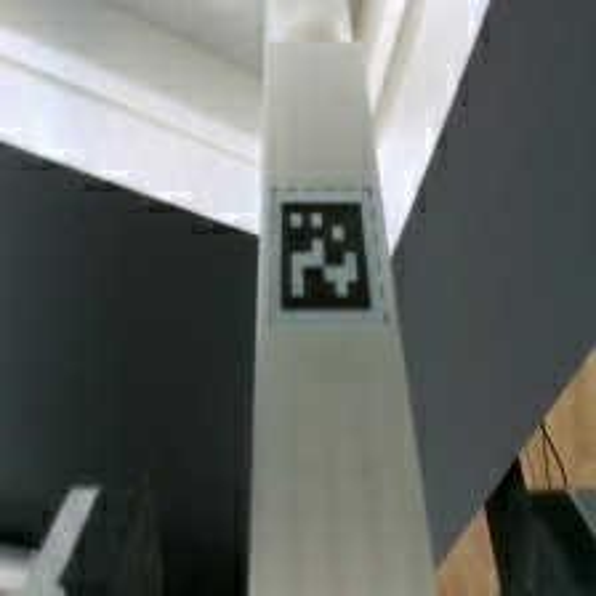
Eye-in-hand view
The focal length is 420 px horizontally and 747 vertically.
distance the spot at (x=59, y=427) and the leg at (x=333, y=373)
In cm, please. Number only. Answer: 26.5
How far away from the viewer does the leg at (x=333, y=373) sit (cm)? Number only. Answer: 8.5
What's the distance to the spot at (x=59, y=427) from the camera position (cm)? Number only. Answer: 28.5
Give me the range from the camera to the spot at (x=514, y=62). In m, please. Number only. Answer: 0.185
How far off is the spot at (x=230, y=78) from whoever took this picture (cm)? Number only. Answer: 17.1
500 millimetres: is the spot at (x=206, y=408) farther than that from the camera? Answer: no
